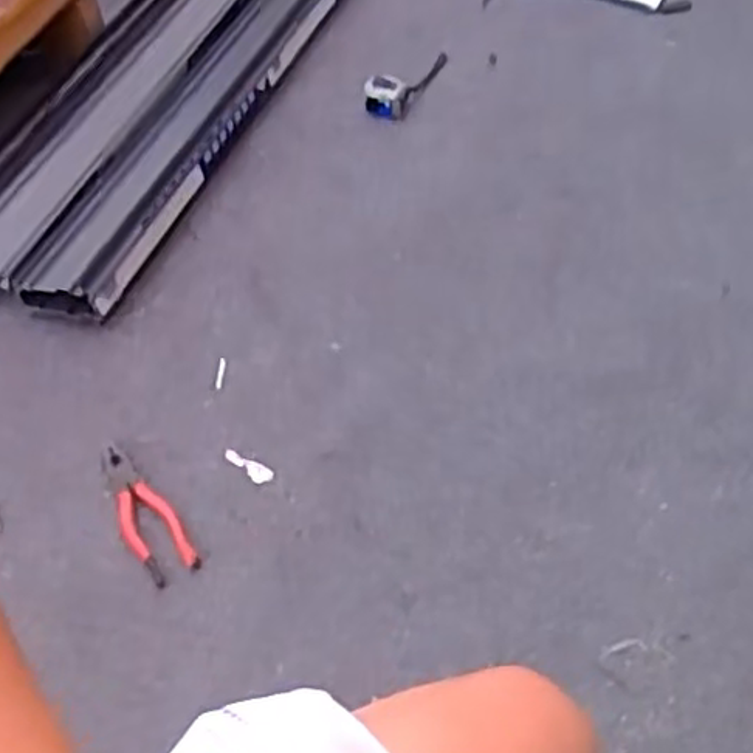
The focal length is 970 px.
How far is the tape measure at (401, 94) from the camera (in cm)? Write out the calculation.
Edges: (363, 89), (447, 61)
Physical size parallel to the image plane ~ 13.7 cm
Apparent size = sqrt((447 - 363)**2 + (89 - 61)**2) = 89 px
Distance = focal length * physical size / apparent size = 970 * 13.7 / 89 = 149.3 cm
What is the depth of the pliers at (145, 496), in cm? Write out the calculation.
Edges: (118, 446), (189, 570)
Physical size parallel to the image plane ~ 15.1 cm
Apparent size = sqrt((189 - 118)**2 + (570 - 446)**2) = 143 px
Distance = focal length * physical size / apparent size = 970 * 15.1 / 143 = 102.4 cm
